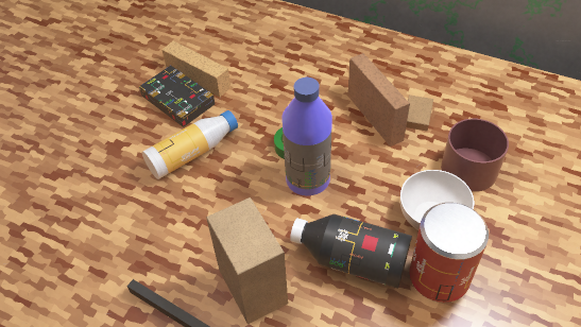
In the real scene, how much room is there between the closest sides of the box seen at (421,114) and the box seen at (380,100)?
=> About 0.5 inches.
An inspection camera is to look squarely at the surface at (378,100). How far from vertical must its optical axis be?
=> About 89°.
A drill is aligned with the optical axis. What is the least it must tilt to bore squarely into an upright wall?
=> About 51°.
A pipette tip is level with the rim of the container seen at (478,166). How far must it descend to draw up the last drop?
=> About 2.4 inches.
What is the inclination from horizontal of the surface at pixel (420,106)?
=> About 0°.
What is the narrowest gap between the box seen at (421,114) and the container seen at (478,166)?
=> About 1.9 inches.
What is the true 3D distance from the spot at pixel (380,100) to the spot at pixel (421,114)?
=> About 3.4 inches.
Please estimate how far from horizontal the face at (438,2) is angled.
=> About 90°.
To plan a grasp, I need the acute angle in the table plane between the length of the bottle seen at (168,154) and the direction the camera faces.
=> About 55°.
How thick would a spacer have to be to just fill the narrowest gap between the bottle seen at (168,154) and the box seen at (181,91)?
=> About 1.1 inches.
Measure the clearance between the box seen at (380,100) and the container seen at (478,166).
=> About 2.5 inches.
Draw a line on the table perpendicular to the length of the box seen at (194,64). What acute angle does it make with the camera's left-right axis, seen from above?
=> About 51°.
